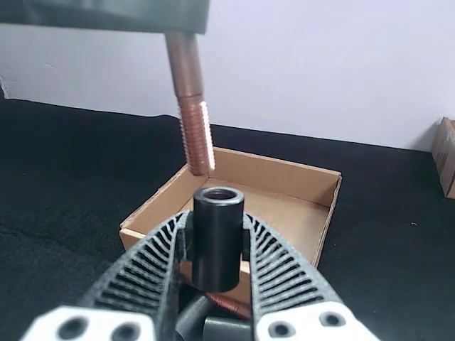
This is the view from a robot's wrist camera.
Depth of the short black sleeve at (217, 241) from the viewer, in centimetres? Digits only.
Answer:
11.9
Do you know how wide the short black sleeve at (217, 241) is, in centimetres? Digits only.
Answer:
2.0
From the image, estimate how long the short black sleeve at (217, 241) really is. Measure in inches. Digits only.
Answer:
1.6
